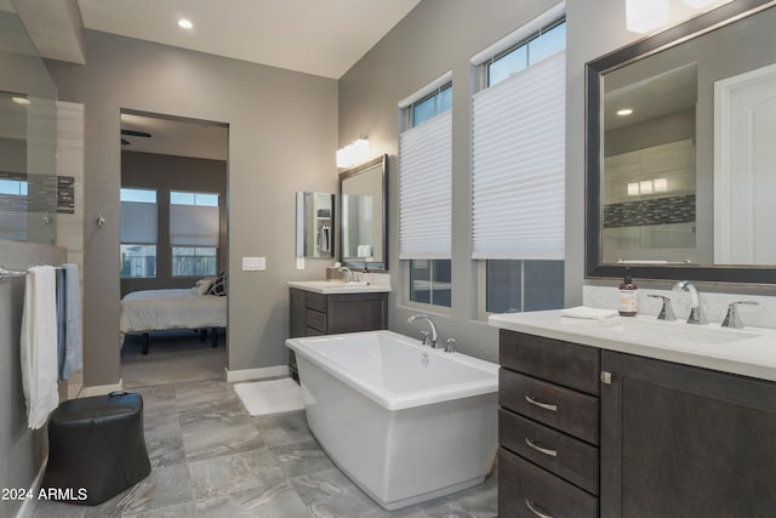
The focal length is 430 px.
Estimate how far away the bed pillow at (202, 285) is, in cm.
589.5
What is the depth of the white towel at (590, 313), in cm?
170.8
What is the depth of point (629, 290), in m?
1.713
